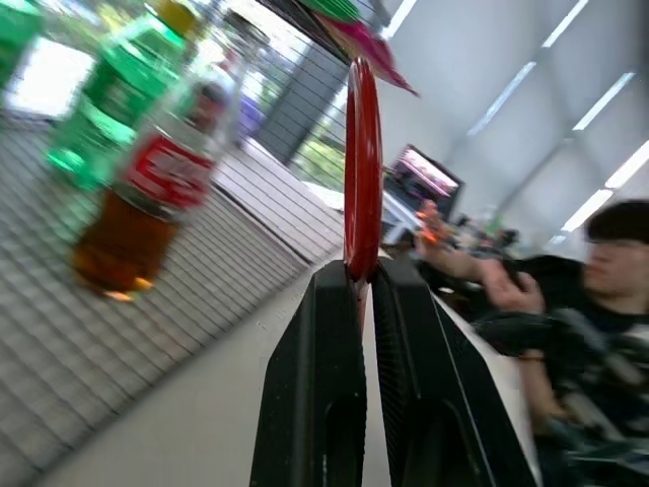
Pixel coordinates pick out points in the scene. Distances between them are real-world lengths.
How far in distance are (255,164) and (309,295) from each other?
59.8 centimetres

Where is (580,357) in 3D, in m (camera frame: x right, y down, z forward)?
(0.158, 0.070, 0.245)

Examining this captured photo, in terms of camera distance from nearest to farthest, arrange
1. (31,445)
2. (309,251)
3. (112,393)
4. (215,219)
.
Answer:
1. (31,445)
2. (112,393)
3. (215,219)
4. (309,251)

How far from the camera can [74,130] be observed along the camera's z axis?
0.30 m

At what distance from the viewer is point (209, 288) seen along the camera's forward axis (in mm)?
312

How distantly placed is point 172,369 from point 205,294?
0.08 meters

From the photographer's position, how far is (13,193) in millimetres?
265

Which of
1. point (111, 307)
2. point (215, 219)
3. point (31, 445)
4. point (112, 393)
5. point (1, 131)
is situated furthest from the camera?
point (215, 219)

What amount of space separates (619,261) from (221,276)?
3.209 feet

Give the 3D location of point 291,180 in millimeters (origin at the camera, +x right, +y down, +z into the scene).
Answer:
(-63, -123, 752)

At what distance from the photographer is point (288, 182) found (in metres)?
0.71

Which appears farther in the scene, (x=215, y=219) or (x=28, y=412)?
(x=215, y=219)

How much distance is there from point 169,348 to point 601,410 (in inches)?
10.03

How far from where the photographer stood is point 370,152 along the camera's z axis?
0.08 meters

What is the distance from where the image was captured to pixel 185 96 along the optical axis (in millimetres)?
213

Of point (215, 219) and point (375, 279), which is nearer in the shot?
point (375, 279)

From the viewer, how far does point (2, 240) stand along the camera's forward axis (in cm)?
22.9

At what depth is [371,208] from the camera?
8.3 cm

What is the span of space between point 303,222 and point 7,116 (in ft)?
1.11

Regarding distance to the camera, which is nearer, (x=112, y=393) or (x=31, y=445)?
(x=31, y=445)

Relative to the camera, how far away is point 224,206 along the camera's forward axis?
1.467 ft

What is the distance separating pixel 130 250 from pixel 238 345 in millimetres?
98

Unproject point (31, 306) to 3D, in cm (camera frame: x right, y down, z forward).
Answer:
(-15.4, 3.2, 20.8)
